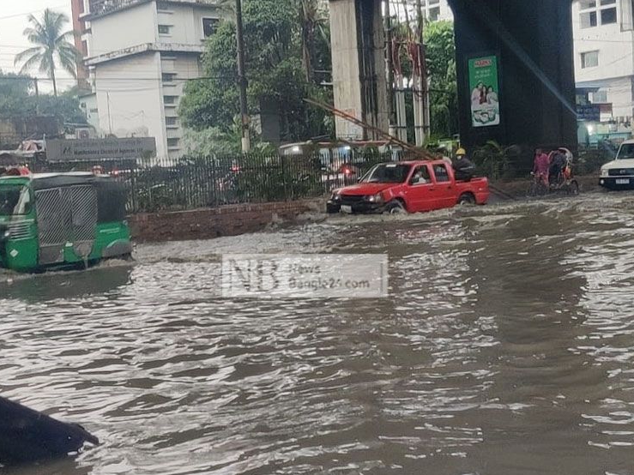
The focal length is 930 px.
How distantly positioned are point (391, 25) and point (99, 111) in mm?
37137

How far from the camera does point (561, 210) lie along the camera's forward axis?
22482 mm

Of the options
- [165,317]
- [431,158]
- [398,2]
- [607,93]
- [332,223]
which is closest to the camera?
[165,317]

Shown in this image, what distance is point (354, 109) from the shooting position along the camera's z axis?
34.5 m

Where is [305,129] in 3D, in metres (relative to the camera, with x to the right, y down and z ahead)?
(-0.57, -5.53, 47.86)

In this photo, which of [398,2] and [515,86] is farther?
[398,2]

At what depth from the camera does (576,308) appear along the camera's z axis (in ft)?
30.4

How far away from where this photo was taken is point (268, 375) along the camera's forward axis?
285 inches

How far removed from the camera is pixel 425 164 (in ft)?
75.8

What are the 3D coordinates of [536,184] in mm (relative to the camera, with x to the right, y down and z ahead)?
(6940, -1667, 29243)

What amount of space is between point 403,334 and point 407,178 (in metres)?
14.2

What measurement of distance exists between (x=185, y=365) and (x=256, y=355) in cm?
61

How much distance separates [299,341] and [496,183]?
22.7m

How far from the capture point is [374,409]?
6.09m

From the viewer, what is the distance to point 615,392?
6.11 meters

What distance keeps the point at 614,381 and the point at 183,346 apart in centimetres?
394

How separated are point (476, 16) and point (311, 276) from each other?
2121cm

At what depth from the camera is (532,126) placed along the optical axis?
107 feet

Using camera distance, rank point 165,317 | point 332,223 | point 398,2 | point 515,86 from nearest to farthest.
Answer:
point 165,317 → point 332,223 → point 515,86 → point 398,2

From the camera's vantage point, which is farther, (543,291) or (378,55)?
(378,55)

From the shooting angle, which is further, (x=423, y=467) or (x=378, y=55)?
(x=378, y=55)

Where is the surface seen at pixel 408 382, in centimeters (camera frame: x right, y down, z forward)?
(66, 105, 669)

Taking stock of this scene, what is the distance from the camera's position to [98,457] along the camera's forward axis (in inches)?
213
